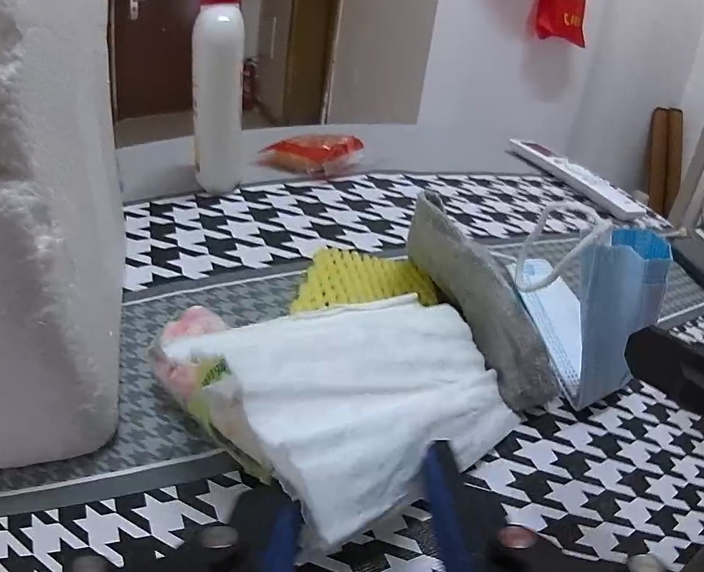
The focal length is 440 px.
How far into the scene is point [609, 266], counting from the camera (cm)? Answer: Roughly 14.9cm from the viewpoint.
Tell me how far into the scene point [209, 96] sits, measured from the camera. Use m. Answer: 0.281m or so.
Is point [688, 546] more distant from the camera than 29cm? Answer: no
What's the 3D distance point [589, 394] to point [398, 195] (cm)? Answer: Estimated: 22.5cm.
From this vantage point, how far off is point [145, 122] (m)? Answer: Roughly 3.059m.
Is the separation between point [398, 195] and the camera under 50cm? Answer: yes
